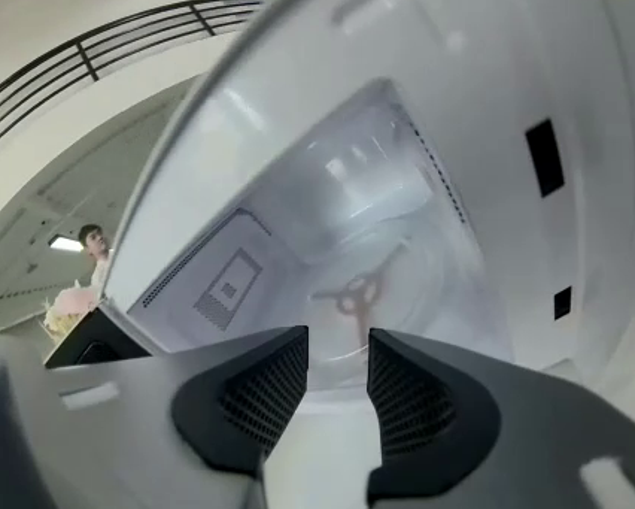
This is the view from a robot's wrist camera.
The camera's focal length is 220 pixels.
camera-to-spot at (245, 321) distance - 34.5 cm
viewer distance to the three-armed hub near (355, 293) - 29.5 cm
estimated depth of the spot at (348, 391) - 19.7 cm
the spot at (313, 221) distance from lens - 40.8 cm
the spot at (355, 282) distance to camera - 31.0 cm
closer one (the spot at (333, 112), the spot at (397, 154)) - The spot at (333, 112)
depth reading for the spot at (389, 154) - 30.4 cm
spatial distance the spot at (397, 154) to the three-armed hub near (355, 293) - 21.2 cm
